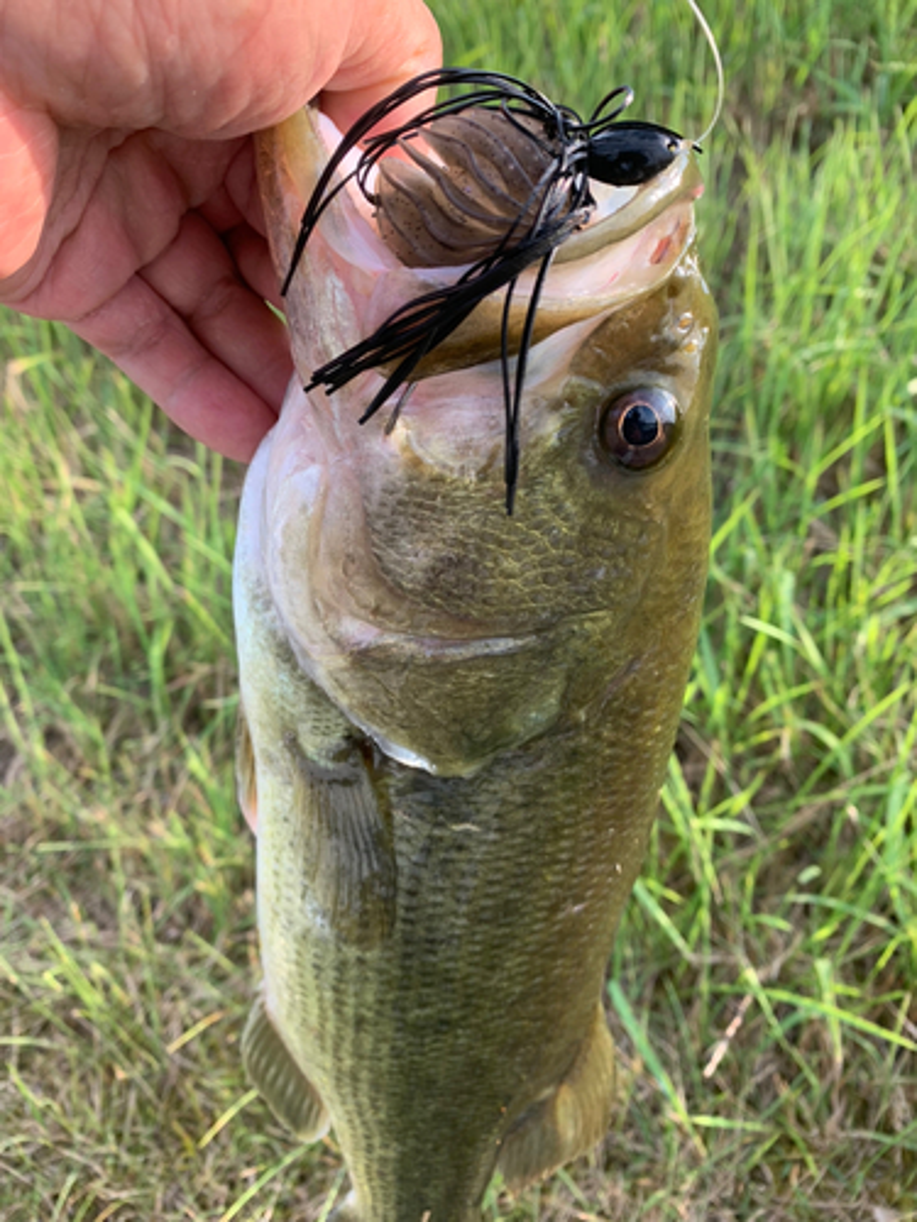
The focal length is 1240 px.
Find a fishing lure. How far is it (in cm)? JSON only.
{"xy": [478, 211], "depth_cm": 20.7}
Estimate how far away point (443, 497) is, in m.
0.227
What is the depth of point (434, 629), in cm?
23.9
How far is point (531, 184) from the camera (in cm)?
20.7
